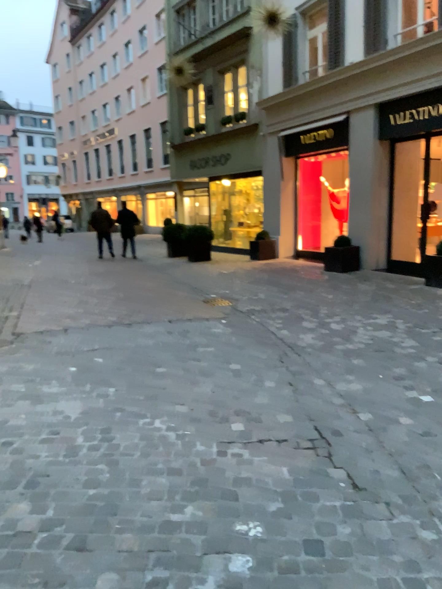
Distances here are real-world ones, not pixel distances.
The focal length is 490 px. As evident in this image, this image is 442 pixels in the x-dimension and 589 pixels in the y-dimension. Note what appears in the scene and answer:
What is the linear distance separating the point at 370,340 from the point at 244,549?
325 cm

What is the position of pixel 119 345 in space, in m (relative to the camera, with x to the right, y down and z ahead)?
(-0.97, 0.55, 4.76)

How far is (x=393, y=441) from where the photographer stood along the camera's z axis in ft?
9.13

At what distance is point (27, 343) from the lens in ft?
16.1

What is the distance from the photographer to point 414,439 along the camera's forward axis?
110 inches

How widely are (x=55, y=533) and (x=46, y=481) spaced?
43 cm

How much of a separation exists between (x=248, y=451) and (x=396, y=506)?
799 millimetres

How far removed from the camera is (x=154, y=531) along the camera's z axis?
202 cm

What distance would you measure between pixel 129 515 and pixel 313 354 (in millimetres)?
2663

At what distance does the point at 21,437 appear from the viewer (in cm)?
287

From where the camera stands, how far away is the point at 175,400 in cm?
340

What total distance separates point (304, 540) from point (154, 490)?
73 cm

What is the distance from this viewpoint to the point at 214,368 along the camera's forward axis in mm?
4090

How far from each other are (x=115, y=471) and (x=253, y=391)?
53.6 inches

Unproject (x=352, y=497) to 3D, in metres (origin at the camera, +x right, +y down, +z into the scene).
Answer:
(0.61, 0.96, 2.27)

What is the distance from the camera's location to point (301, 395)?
137 inches

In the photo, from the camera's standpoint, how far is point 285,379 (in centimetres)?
382

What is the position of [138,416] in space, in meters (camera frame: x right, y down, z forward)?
(-0.52, 0.82, 3.13)
